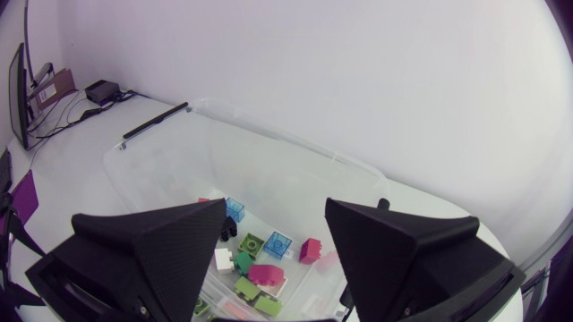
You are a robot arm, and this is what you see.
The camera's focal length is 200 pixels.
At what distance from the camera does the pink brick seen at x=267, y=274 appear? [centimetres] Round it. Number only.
22
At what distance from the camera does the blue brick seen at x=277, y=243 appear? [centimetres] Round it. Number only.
28
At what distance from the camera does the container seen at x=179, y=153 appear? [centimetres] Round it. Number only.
28
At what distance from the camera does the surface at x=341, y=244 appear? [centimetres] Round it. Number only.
9
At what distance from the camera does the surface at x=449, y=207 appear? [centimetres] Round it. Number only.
38
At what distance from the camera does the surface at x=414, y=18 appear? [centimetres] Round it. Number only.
25
